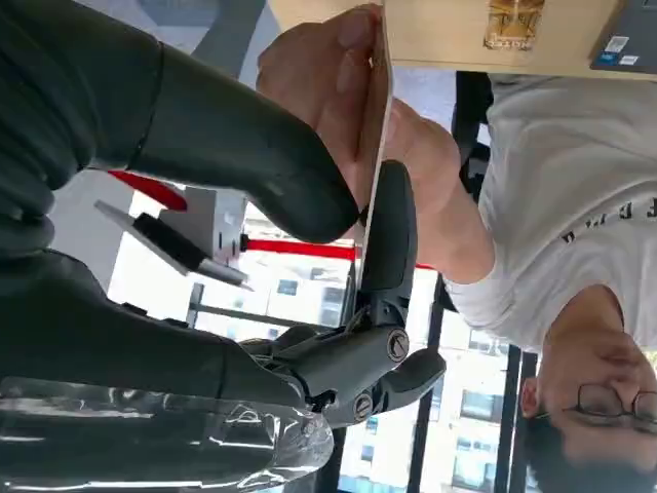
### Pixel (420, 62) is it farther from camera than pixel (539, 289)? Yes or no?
No

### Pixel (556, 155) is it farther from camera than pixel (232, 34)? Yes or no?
No

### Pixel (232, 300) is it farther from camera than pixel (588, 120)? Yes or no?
Yes

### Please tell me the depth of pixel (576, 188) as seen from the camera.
~0.726 metres

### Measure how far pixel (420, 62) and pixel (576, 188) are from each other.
~0.363 metres

